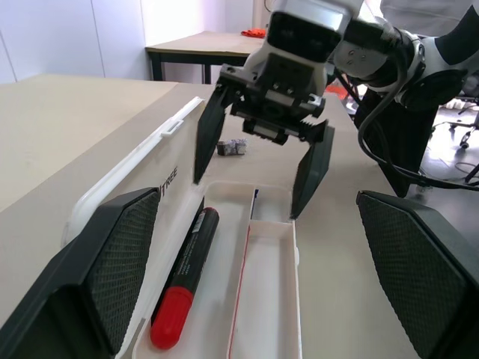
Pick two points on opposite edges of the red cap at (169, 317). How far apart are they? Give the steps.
Actual size ≈ 1.7 cm
Edge pixels: (158, 313), (184, 322)
Size in pixels = √((184 − 158)² + (322 − 313)²) = 28 px
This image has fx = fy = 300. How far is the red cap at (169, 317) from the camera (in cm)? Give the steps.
Depth = focal length × actual size / size in pixels = 300 × 1.7 / 28 = 18.2 cm
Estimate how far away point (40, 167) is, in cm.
35.7
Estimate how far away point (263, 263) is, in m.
0.224
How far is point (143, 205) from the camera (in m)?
0.088
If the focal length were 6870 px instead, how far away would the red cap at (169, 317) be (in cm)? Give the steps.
Depth = focal length × actual size / size in pixels = 6870 × 1.7 / 28 = 417.1 cm
